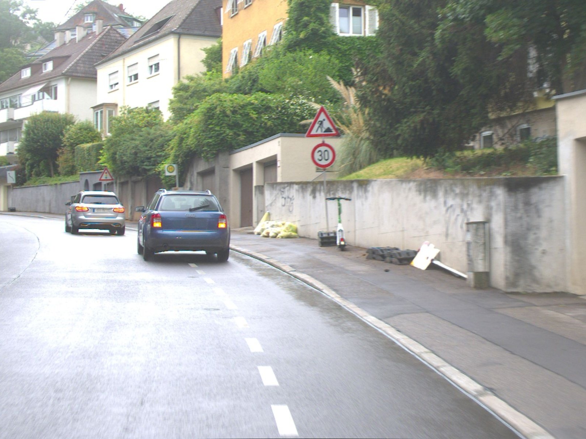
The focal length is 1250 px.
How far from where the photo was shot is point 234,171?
155 feet

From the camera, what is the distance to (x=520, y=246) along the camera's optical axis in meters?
17.2

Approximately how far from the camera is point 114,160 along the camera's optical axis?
67998 mm

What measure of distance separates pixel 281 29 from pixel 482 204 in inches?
1626

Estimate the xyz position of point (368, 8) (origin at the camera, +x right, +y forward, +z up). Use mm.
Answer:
(3375, 56132, 9366)

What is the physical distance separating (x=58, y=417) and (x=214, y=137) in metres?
39.4

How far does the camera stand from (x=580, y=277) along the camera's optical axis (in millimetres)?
17075

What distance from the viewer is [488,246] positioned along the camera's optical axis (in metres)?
17.9

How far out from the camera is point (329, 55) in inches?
1902

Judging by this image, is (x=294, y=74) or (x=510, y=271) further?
(x=294, y=74)

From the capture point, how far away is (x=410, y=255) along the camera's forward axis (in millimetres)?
22329

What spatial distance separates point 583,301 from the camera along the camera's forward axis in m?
16.0

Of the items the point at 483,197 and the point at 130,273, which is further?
the point at 130,273

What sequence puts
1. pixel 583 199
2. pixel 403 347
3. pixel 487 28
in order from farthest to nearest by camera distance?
pixel 487 28, pixel 583 199, pixel 403 347

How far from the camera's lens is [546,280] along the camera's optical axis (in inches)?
675

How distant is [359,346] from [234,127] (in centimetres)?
3480

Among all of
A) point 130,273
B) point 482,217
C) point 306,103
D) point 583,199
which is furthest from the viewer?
point 306,103

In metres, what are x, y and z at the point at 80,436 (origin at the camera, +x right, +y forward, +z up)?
(-1.34, 7.89, -1.35)

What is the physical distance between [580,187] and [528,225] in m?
0.87

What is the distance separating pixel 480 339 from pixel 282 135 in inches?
1391

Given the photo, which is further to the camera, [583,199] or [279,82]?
[279,82]

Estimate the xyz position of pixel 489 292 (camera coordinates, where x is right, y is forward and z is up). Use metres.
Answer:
(2.72, 17.39, -1.01)

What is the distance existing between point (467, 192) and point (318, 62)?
29.3 meters
